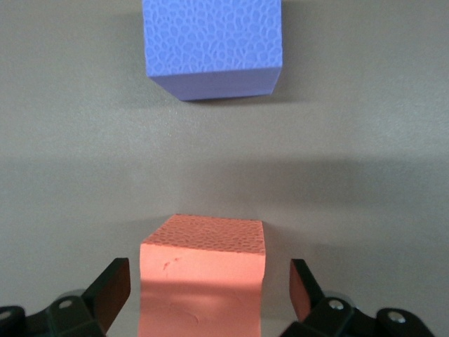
Check the distance from my fingertips to the orange block. Give it in centimetres.
Answer:
4
In gripper terms, how much left/right and up/down until the tool tip points at the purple-blue cube in centimetres? Positive means right and up.
Answer:
(0, 12)
